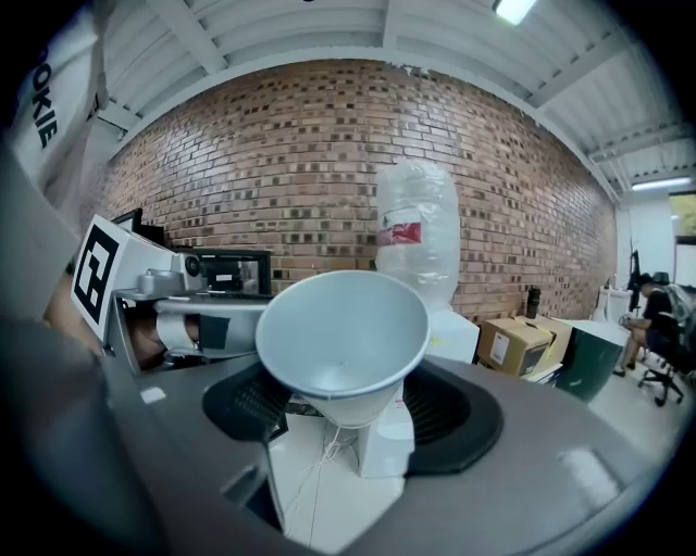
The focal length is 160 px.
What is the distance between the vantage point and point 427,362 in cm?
6.3

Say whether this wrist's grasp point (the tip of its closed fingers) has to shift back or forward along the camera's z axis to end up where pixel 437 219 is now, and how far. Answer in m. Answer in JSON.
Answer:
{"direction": "forward", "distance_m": 0.271}

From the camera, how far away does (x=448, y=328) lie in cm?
37.6

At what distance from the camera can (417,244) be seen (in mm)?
394

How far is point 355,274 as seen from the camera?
91 millimetres

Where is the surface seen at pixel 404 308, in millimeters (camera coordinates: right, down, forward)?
(28, 18, 81)

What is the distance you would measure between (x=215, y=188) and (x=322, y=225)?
0.681 meters

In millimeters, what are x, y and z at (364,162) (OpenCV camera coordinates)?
(79, -552, 714)

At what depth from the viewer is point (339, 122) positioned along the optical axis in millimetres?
685

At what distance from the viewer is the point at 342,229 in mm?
751

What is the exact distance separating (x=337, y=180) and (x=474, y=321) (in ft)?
3.539

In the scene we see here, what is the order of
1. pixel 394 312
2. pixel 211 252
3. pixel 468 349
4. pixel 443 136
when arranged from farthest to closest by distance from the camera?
pixel 443 136 > pixel 211 252 > pixel 468 349 > pixel 394 312

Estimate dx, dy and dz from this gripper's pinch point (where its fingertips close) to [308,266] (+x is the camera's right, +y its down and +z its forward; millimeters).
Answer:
(-185, -91, 665)

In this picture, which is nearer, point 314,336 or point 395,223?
point 314,336

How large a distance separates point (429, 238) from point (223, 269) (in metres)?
0.673

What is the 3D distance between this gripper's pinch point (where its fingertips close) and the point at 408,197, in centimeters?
41.8

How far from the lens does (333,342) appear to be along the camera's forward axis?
9.7 cm

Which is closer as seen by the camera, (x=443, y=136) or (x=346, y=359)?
(x=346, y=359)

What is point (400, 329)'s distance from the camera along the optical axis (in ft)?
0.273

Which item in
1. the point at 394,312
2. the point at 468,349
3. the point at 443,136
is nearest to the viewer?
the point at 394,312

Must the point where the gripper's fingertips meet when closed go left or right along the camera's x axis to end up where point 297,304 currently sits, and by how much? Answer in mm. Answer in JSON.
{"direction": "left", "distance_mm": 21}

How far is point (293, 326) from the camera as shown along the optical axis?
3.33 inches

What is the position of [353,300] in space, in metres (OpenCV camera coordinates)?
(0.003, 0.015, 0.095)

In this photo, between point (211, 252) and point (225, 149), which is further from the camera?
point (225, 149)

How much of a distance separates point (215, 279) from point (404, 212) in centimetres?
65.5

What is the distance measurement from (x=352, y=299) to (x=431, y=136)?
108.3 cm

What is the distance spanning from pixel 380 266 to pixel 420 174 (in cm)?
28.5
